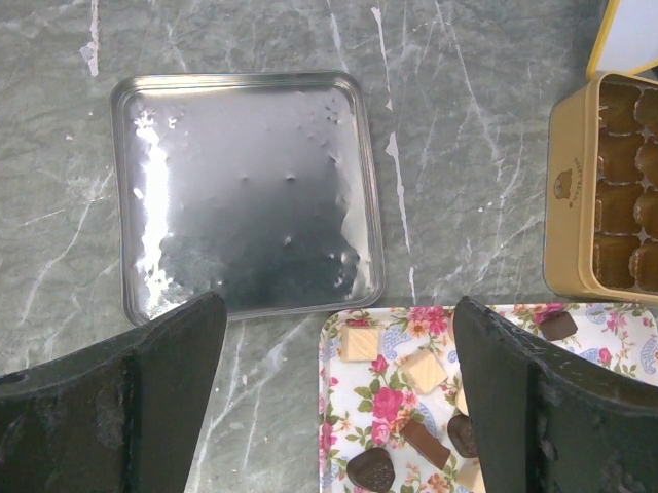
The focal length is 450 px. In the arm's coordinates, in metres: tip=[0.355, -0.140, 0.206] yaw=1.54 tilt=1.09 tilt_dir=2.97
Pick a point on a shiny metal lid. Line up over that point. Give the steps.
Shiny metal lid: pixel (249, 200)
Spot straight below the gripper: (281, 315)
Error right in the image ≈ -0.028 m
Error up in the image ≈ 0.085 m
Image right, in the arm's axes = (cos(yaw), sin(yaw)) = (cos(1.54), sin(1.54)) = (0.031, 1.000)
Image up, in the arm's axes = (-sin(yaw), cos(yaw)) = (-1.000, 0.031)
Move = error right × image right + error up × image up = -0.028 × (0.031, 1.000) + 0.085 × (-1.000, 0.031) = (-0.086, -0.025) m
Goal = tip + move = (0.355, -0.140) + (-0.086, -0.025) = (0.269, -0.165) m
Length of the move = √((-0.086)² + (-0.025)²) = 0.090 m
Lined up to begin with (within 0.02 m)? 0.090 ≥ 0.02, so no
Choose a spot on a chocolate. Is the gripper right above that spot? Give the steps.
Chocolate: pixel (370, 466)
Spot straight below the gripper: (281, 315)
Error right in the image ≈ 0.068 m
Error up in the image ≈ -0.108 m
Image right, in the arm's axes = (cos(yaw), sin(yaw)) = (cos(1.54), sin(1.54)) = (0.031, 1.000)
Image up, in the arm's axes = (-sin(yaw), cos(yaw)) = (-1.000, 0.031)
Move = error right × image right + error up × image up = 0.068 × (0.031, 1.000) + (-0.108) × (-1.000, 0.031) = (0.110, 0.065) m
Goal = tip + move = (0.355, -0.140) + (0.110, 0.065) = (0.465, -0.075) m
Length of the move = √(0.110² + 0.065²) = 0.128 m
Lined up (within 0.02 m)? 0.128 ≥ 0.02, so no
